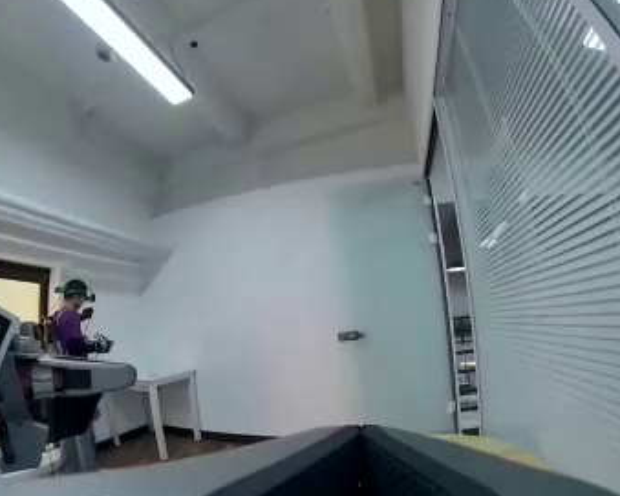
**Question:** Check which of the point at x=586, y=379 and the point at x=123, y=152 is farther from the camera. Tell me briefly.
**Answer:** Farther: the point at x=123, y=152

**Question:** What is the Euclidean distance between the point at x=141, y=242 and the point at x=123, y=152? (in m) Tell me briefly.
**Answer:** Straight line: 1.14 metres.

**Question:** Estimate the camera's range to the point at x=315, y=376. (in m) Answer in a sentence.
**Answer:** Its depth is about 2.17 metres.

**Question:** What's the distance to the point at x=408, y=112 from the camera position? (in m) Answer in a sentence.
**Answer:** I'd estimate 2.48 metres.

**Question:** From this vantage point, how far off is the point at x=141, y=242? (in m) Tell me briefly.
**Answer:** Looks like 2.71 metres.

